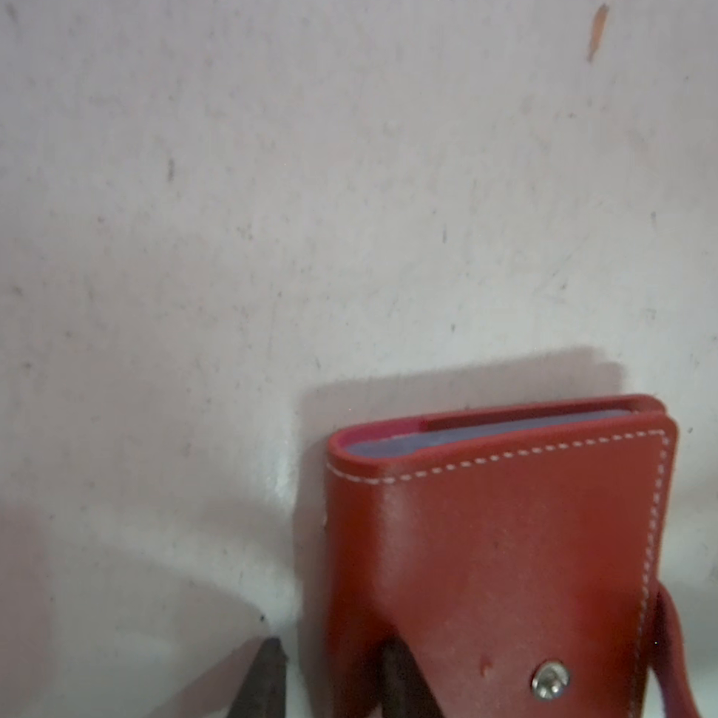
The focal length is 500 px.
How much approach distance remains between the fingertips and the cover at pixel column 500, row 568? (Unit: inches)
0.3 inches
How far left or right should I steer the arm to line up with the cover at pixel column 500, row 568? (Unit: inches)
1.3 inches right
